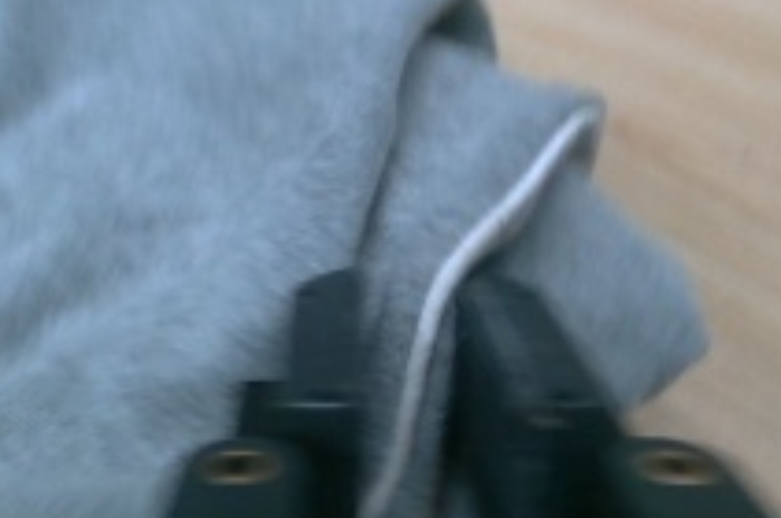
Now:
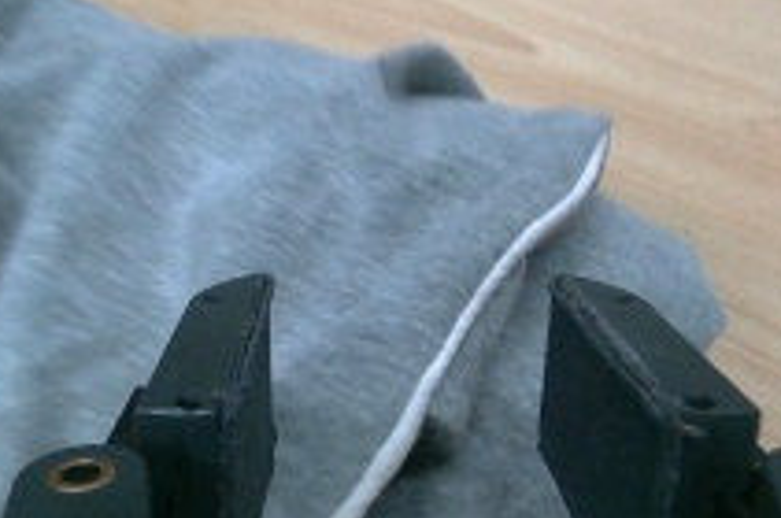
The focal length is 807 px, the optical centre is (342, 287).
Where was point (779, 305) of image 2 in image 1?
out of view
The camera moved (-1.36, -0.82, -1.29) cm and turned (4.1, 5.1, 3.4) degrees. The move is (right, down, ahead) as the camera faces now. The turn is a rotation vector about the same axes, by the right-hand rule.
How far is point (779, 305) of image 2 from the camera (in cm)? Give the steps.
Match in image 1: out of view, so can't triangulate
Estimated depth ≈ 18.9 cm
